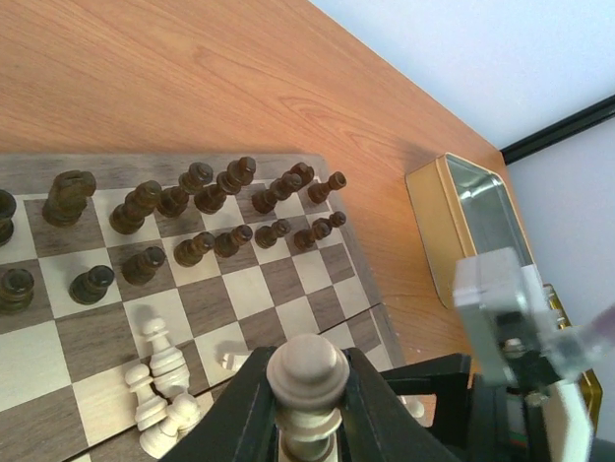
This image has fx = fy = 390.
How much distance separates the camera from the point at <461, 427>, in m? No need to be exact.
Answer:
0.18 metres
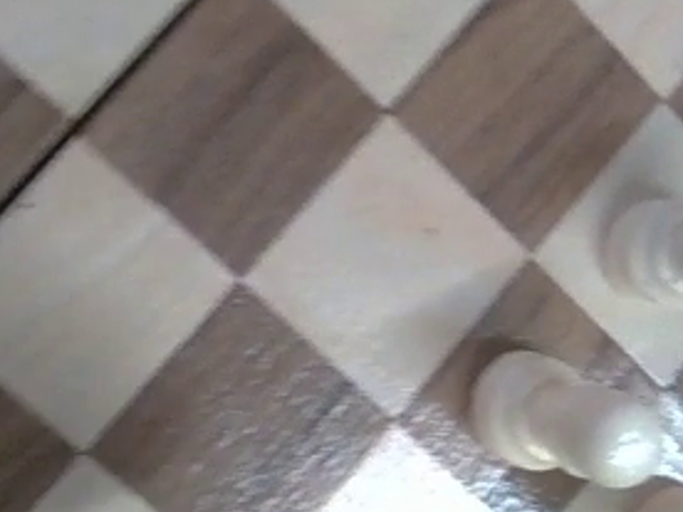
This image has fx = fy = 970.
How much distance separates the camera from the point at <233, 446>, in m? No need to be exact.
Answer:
0.13 metres
